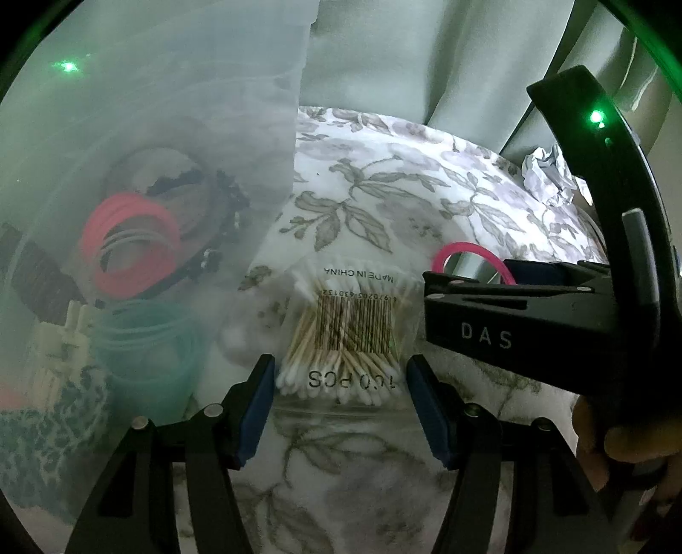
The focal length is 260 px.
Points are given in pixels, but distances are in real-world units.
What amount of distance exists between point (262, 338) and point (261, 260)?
2.07 inches

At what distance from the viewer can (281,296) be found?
14.7cm

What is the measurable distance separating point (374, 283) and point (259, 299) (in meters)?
0.067

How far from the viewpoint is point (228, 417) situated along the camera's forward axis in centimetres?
7.3

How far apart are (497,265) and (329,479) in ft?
0.600

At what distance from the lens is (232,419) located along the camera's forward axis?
72mm

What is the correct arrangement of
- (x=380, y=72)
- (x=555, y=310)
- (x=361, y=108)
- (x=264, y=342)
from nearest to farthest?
1. (x=555, y=310)
2. (x=264, y=342)
3. (x=380, y=72)
4. (x=361, y=108)

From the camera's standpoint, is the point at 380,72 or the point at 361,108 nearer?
the point at 380,72

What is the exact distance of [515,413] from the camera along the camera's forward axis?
11.9 cm

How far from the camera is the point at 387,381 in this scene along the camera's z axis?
0.361 feet

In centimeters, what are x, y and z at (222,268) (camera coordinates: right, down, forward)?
(-7.2, -1.5, 14.9)

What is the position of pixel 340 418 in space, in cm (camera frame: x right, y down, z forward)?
(0.0, 6.0, 11.5)

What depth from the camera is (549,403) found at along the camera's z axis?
12.1 cm

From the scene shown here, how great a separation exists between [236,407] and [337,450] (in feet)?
0.186

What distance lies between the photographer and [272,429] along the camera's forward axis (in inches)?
4.30

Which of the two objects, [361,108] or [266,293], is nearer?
[266,293]

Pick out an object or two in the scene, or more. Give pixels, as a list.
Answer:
- frosted plastic container [140, 212]

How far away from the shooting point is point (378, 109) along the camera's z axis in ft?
0.888
